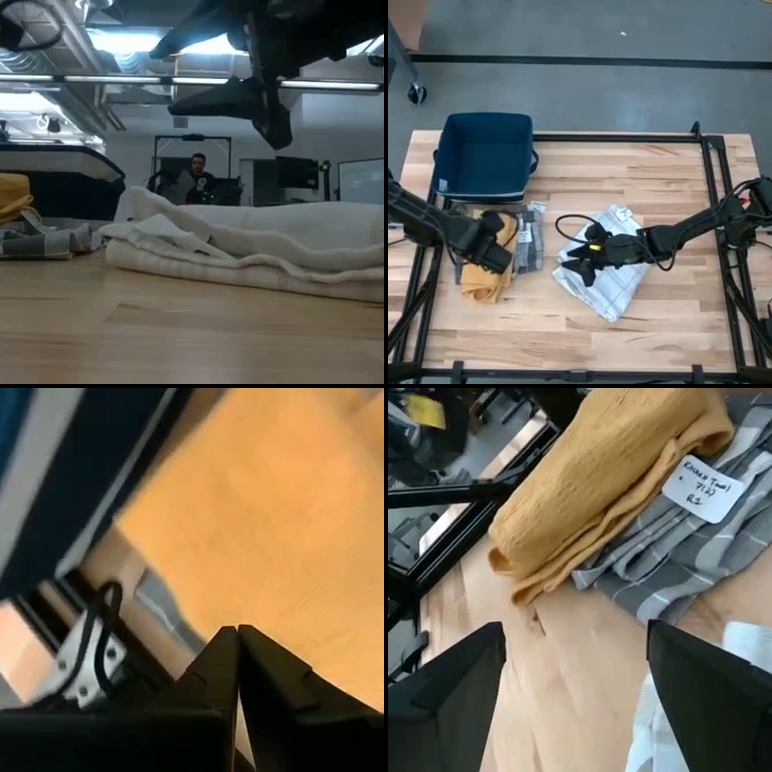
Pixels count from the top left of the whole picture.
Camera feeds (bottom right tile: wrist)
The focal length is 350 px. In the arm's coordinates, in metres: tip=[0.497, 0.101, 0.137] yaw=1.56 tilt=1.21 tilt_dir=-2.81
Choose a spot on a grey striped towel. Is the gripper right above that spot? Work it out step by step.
Grey striped towel: pixel (738, 515)
Where the gripper would land: (735, 741)
Offset right in the picture ≈ 0.056 m
Offset up in the picture ≈ 0.130 m
Picture right, in the arm's axes = (cos(yaw), sin(yaw)) = (cos(1.56), sin(1.56)) = (0.011, 1.000)
Picture up, in the arm's axes = (-sin(yaw), cos(yaw)) = (-1.000, 0.011)
Move = offset right × picture right + offset up × picture up = 0.056 × (0.011, 1.000) + 0.130 × (-1.000, 0.011) = (-0.129, 0.057) m
Goal = tip + move = (0.497, 0.101) + (-0.129, 0.057) = (0.368, 0.158) m
Distance to move = √((-0.129)² + 0.057²) = 0.141 m
Lined up (within 0.02 m)? 0.141 ≥ 0.02, so no
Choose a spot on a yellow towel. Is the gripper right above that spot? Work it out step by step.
Yellow towel: pixel (610, 462)
Where the gripper would land: (735, 741)
Offset right in the picture ≈ -0.003 m
Offset up in the picture ≈ 0.197 m
Picture right, in the arm's axes = (cos(yaw), sin(yaw)) = (cos(1.56), sin(1.56)) = (0.011, 1.000)
Picture up, in the arm's axes = (-sin(yaw), cos(yaw)) = (-1.000, 0.011)
Move = offset right × picture right + offset up × picture up = -0.003 × (0.011, 1.000) + 0.197 × (-1.000, 0.011) = (-0.197, -0.001) m
Goal = tip + move = (0.497, 0.101) + (-0.197, -0.001) = (0.300, 0.100) m
Distance to move = √((-0.197)² + (-0.001)²) = 0.197 m
Lined up (within 0.02 m)? 0.197 ≥ 0.02, so no
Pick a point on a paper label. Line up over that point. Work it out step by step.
Paper label: pixel (701, 489)
Where the gripper would land: (735, 741)
Offset right in the picture ≈ 0.042 m (measured parallel to the ground, though from here the point appears left of the landing spot)
Offset up in the picture ≈ 0.159 m
Picture right, in the arm's axes = (cos(yaw), sin(yaw)) = (cos(1.56), sin(1.56)) = (0.011, 1.000)
Picture up, in the arm's axes = (-sin(yaw), cos(yaw)) = (-1.000, 0.011)
Move = offset right × picture right + offset up × picture up = 0.042 × (0.011, 1.000) + 0.159 × (-1.000, 0.011) = (-0.159, 0.044) m
Goal = tip + move = (0.497, 0.101) + (-0.159, 0.044) = (0.338, 0.145) m
Distance to move = √((-0.159)² + 0.044²) = 0.165 m
Lined up before moving (within 0.02 m)? 0.165 ≥ 0.02, so no
